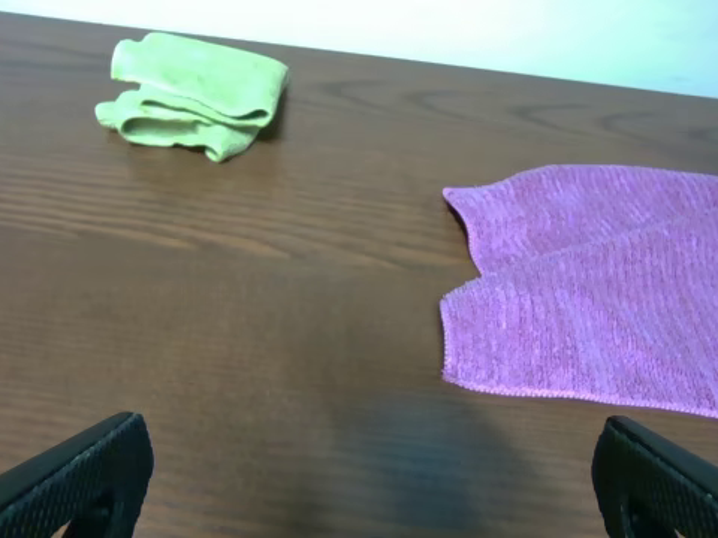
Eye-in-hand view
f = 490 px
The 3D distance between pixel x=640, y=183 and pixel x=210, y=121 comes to 358 mm.
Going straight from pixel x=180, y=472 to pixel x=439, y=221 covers 237 mm.
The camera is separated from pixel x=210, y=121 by 381 mm.
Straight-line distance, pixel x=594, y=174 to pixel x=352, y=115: 223 mm.
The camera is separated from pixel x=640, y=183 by 404 mm.
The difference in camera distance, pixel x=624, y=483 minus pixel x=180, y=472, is -136 mm.
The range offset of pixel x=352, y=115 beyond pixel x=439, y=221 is 102 mm.
